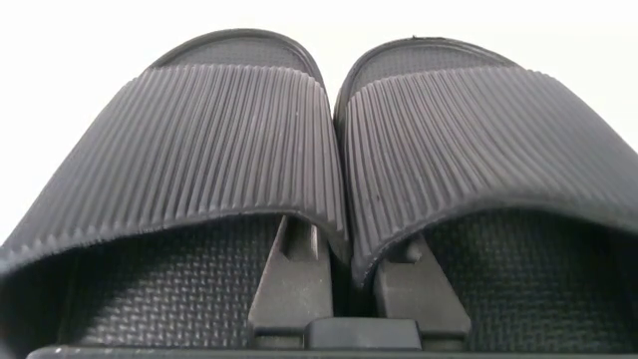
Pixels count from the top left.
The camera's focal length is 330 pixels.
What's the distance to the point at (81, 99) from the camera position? Close to 0.248m.
